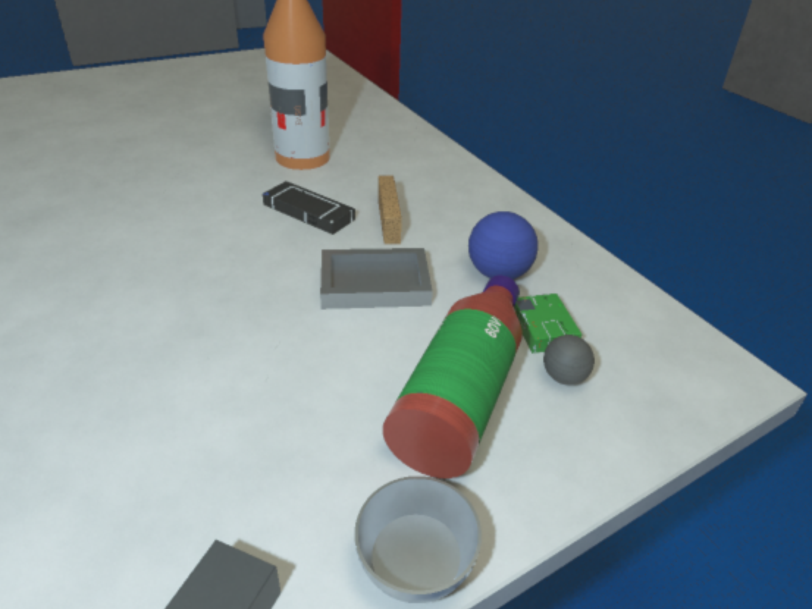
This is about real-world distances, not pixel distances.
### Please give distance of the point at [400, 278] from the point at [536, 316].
0.133 metres

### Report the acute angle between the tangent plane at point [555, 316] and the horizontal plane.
0°

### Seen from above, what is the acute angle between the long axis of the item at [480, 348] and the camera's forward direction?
22°

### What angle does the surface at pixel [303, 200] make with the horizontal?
1°

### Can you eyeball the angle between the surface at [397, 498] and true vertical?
17°

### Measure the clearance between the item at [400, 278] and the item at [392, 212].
0.032 metres

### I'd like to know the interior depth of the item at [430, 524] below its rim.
0.026 metres

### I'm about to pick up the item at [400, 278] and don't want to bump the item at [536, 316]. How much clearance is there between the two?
0.072 metres

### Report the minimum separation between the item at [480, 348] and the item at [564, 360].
0.020 metres

